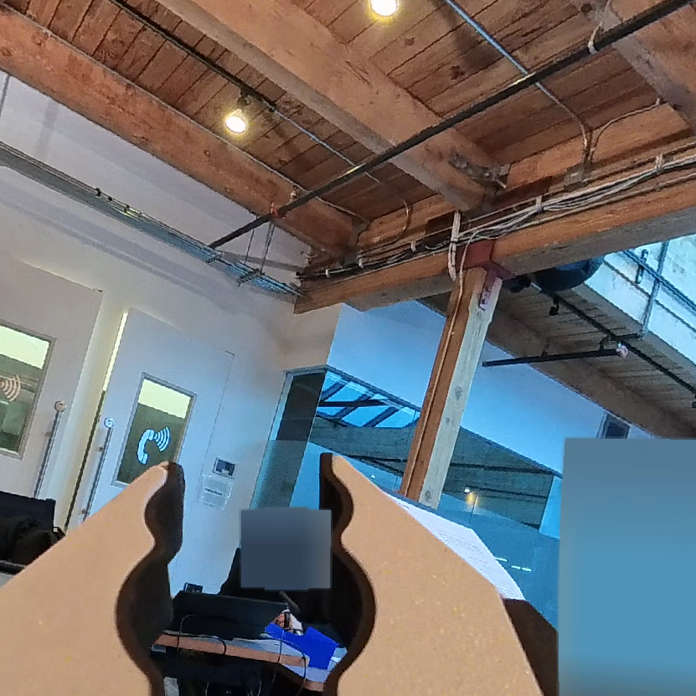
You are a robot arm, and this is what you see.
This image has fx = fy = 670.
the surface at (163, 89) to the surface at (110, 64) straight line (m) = 0.3
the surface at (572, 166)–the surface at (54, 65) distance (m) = 2.8
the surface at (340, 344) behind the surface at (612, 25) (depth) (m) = 2.3
